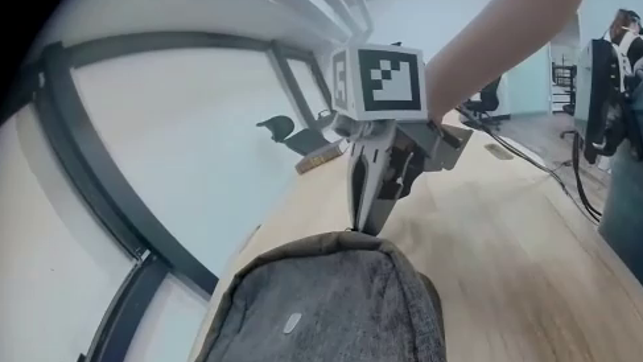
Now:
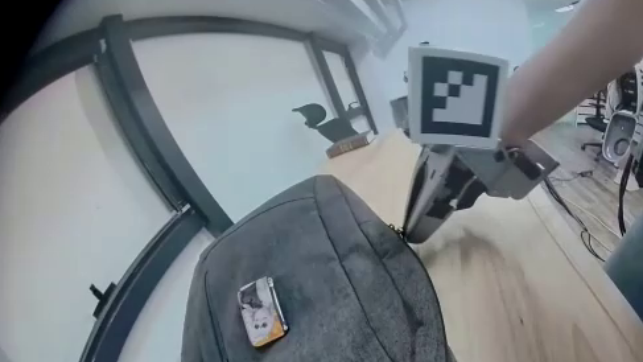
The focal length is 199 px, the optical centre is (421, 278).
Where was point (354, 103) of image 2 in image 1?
[324, 112]
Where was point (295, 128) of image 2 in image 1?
[261, 145]
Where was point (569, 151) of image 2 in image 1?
[549, 141]
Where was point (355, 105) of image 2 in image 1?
[326, 113]
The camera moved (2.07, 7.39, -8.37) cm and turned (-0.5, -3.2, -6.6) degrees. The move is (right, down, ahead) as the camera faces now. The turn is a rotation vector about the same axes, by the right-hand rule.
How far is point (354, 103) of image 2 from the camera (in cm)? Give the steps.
Match in image 1: (324, 112)
Lens distortion: too large to triangulate
Depth by eye ~ 183.5 cm
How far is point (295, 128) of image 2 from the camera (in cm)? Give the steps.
Match in image 1: (261, 145)
Lens distortion: too large to triangulate
Depth by eye ~ 98.6 cm
